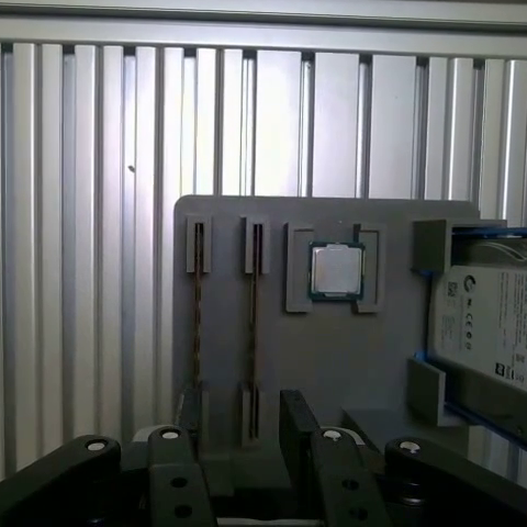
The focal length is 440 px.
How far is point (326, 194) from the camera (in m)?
0.29
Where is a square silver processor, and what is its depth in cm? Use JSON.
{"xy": [337, 273], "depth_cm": 27.7}
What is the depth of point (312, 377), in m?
0.29
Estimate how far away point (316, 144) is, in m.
0.29
